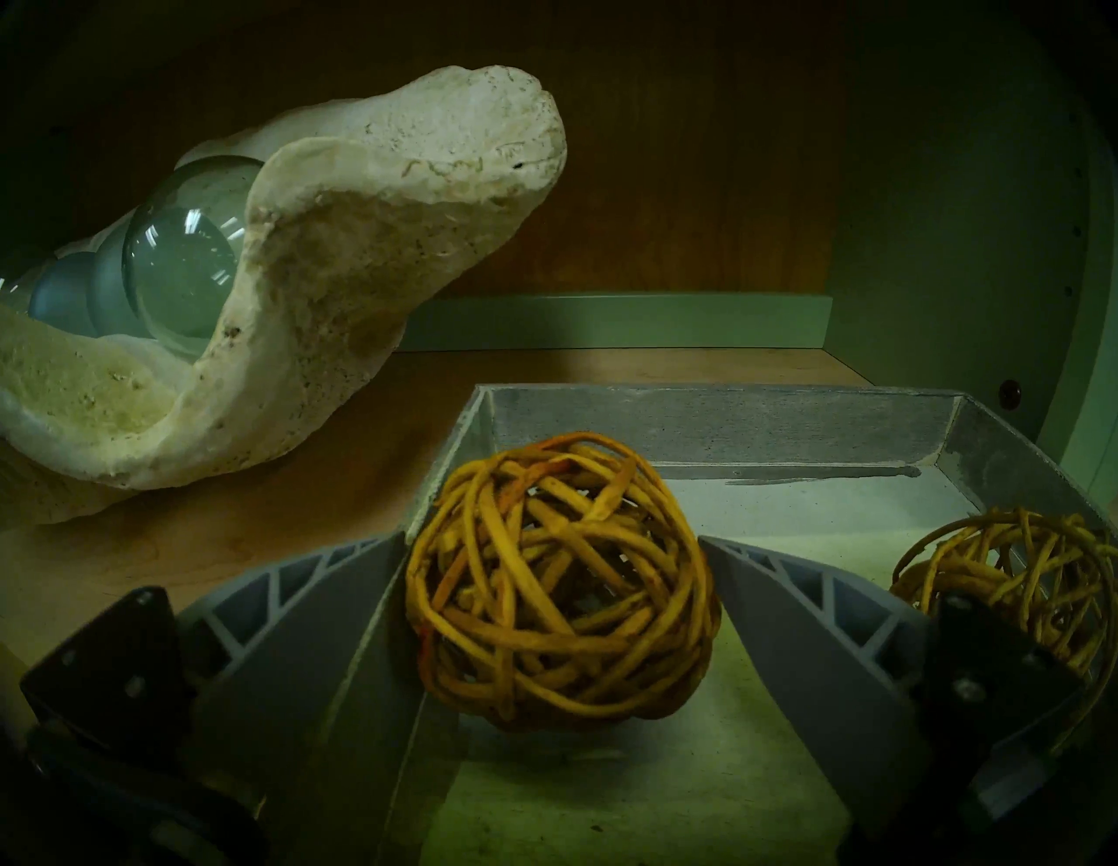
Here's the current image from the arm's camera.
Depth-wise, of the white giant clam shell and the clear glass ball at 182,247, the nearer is the white giant clam shell.
